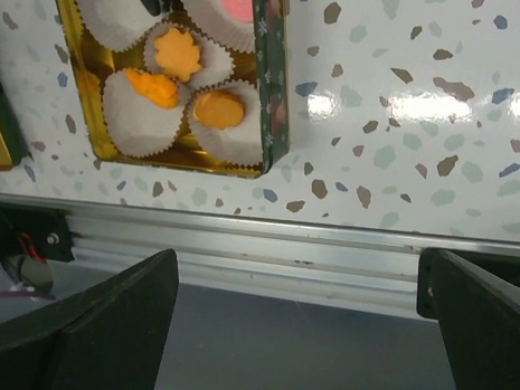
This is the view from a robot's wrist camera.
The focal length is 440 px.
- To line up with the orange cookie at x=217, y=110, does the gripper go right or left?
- left
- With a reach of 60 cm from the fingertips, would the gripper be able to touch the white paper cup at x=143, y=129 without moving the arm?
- yes
